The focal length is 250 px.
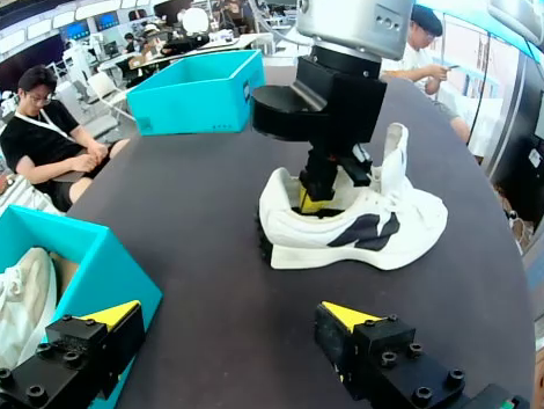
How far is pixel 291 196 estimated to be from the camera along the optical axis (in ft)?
0.981

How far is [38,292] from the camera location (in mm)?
216

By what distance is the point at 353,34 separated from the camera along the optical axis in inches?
5.28

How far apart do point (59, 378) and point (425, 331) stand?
0.347m

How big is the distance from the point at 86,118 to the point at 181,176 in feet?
12.211

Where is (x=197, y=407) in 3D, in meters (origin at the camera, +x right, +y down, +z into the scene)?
(-0.070, 0.221, 0.190)

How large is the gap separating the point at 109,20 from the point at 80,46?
50.21 inches

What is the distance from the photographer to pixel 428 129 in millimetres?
579

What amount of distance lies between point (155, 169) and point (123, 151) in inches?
7.05

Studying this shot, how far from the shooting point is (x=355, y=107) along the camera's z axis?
0.612ft

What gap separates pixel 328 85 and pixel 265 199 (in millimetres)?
144

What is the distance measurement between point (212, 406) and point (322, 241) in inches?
8.80

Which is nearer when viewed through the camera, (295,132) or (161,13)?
(295,132)

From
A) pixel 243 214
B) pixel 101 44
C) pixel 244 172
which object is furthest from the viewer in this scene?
pixel 101 44

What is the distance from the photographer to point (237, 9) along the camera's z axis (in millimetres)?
3466

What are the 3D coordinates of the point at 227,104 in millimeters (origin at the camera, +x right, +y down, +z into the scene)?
(-95, -227, 517)

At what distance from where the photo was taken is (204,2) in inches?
159.33

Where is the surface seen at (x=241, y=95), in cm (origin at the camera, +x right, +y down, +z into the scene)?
(-6.7, -26.6, 55.4)

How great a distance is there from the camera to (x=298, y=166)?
0.466m

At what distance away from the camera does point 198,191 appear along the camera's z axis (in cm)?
42.8

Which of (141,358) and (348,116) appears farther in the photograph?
(141,358)

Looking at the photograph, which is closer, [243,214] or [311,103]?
[311,103]

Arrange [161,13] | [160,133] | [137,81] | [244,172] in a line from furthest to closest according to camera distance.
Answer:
1. [161,13]
2. [137,81]
3. [160,133]
4. [244,172]
